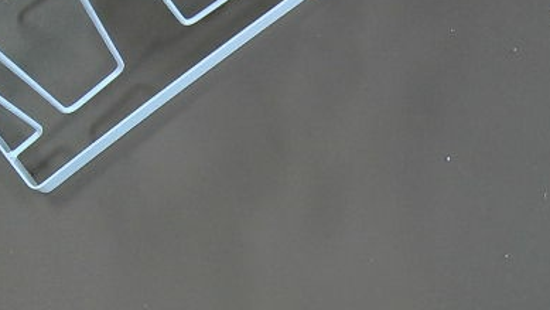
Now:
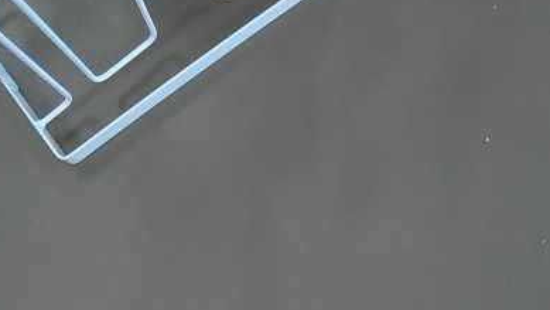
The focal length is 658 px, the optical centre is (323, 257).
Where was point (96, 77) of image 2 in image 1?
[66, 108]
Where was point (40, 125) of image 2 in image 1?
[12, 156]
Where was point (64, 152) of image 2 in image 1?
[36, 181]
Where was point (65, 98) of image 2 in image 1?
[36, 129]
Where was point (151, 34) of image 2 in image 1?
[119, 66]
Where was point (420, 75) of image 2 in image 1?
[381, 98]
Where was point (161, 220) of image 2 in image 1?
[133, 245]
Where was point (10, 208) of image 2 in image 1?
out of view
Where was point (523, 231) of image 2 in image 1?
[486, 246]
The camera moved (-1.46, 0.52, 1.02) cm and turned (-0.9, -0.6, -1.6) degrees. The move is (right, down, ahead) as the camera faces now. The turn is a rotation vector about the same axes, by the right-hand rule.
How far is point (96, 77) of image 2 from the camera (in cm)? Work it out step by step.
Match in image 1: (66, 108)
Lens distortion: small
Without the rotation = (66, 108) rotated by (0.9, 0.6, 1.6) degrees = (77, 91)
Shift in x = 77 - 96 = -19 px
Pixels from centre = 77 - 323 = -246 px
Depth = (focal length * move right - pixels from centre * move ahead) / shift = (658 * (-1.46) - (-246) * 1.02) / (-19) = (-960.68 - (-250.92)) / (-19) = -709.76 / (-19) = 37.4 cm
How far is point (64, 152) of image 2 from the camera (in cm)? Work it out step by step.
Match in image 1: (36, 181)
Lens distortion: small
Without the rotation = (36, 181) rotated by (0.9, 0.6, 1.6) degrees = (46, 163)
Shift in x = 46 - 64 = -18 px
Pixels from centre = 46 - 323 = -277 px
Depth = (focal length * move right - pixels from centre * move ahead) / shift = (658 * (-1.46) - (-277) * 1.02) / (-18) = (-960.68 - (-282.54)) / (-18) = -678.14 / (-18) = 37.7 cm
